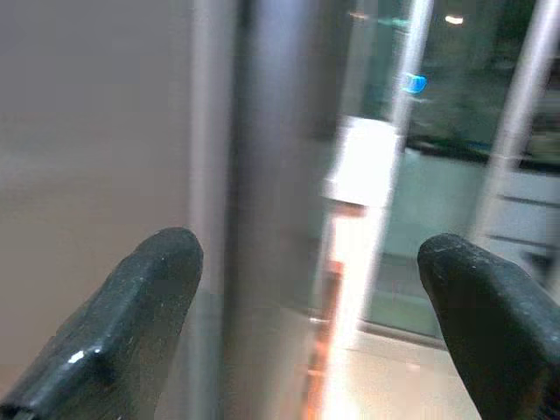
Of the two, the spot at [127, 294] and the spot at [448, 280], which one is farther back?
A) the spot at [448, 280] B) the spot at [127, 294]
A) the spot at [448, 280]
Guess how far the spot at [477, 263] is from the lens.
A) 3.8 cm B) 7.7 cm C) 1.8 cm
B) 7.7 cm
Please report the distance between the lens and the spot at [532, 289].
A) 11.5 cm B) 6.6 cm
B) 6.6 cm
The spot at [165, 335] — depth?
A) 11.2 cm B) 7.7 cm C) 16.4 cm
B) 7.7 cm
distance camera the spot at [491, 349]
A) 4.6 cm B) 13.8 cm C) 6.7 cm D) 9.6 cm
C) 6.7 cm
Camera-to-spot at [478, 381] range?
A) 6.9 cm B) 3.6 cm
A) 6.9 cm
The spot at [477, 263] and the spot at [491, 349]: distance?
1.8 cm
